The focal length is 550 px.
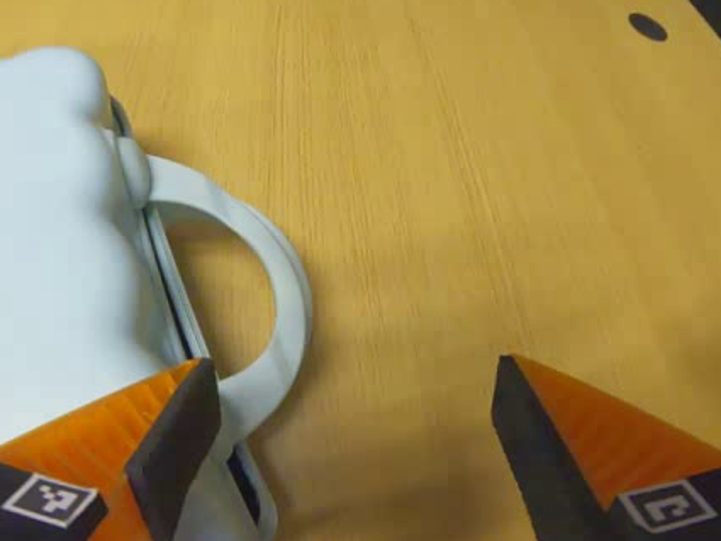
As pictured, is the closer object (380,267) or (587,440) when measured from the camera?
(587,440)

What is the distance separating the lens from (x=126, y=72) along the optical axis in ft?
1.206

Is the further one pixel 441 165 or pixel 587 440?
pixel 441 165

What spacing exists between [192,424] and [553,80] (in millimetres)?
437

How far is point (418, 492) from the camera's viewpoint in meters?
0.278

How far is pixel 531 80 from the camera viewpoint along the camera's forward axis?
429 millimetres

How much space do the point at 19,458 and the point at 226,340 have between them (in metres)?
0.206

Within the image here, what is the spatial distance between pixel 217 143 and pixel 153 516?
0.305m

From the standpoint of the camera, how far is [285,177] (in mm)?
351

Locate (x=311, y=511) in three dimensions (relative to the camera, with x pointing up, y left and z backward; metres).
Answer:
(-0.149, 0.026, -0.266)

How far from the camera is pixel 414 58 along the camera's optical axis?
418mm

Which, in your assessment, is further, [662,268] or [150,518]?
[662,268]

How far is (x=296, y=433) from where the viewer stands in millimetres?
284

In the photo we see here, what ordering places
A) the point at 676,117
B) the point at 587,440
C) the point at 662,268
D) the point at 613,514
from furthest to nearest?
the point at 676,117 → the point at 662,268 → the point at 587,440 → the point at 613,514

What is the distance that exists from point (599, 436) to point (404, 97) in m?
0.348

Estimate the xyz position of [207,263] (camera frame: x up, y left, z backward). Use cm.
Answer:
(0.2, 9.1, -31.7)

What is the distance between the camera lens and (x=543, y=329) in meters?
0.330

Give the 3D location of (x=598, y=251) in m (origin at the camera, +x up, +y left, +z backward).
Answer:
(0.009, -0.168, -0.361)

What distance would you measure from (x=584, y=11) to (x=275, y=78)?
14.54 inches

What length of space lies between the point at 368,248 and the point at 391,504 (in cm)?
17.6

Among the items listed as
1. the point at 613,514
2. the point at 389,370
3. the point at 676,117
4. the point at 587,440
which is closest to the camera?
the point at 613,514

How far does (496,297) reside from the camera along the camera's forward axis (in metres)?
0.335

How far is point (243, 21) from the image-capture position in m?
0.410
